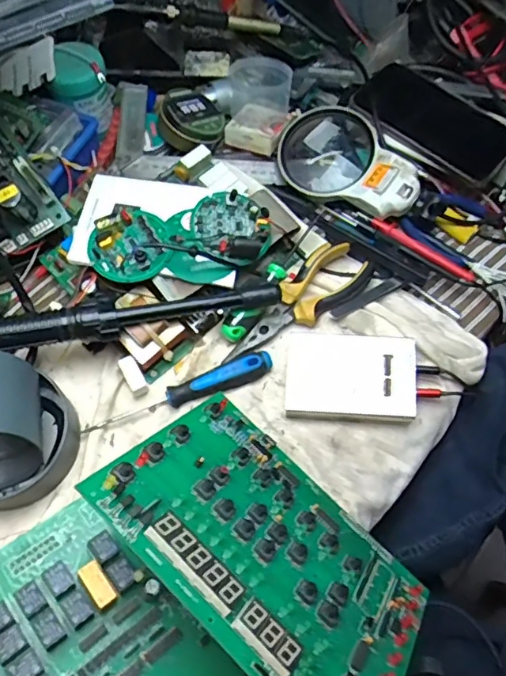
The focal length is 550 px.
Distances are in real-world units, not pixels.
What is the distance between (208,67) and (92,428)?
43.1cm

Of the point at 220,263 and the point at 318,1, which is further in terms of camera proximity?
the point at 318,1

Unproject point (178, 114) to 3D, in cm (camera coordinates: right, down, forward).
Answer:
(-7.4, -22.1, 54.8)

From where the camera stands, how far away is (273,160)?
57.0 cm

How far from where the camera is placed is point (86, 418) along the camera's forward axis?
454mm

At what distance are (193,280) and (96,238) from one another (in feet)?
0.28

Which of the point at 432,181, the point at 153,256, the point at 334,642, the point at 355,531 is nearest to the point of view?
the point at 334,642

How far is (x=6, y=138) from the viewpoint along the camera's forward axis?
1.538 feet

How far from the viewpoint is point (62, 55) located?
53.0cm

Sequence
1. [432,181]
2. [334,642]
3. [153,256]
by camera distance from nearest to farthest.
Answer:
[334,642] < [153,256] < [432,181]

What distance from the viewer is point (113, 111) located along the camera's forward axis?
23.16 inches

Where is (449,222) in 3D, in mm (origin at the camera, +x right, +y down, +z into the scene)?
(199, -117, 556)

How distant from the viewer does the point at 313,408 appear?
0.44 meters

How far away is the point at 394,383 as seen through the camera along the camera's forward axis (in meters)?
0.44

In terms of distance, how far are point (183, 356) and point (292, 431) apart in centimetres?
11.9

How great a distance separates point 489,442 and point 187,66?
0.52 m

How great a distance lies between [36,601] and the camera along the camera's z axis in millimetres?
349

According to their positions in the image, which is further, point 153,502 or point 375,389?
point 375,389

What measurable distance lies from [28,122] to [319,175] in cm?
29.2

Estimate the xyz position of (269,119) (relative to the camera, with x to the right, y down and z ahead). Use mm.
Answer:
(17, -229, 580)

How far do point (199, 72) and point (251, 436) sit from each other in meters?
0.43

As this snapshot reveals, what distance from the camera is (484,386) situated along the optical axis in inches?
18.98

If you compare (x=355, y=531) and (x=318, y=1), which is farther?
(x=318, y=1)
